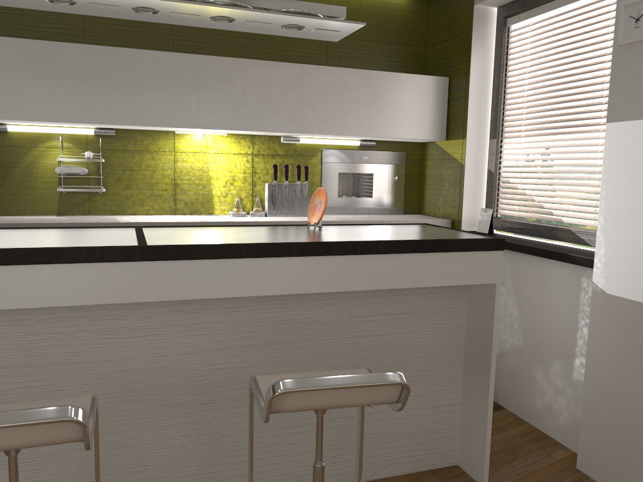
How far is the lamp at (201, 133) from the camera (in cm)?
366.3
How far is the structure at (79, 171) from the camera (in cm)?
339.8
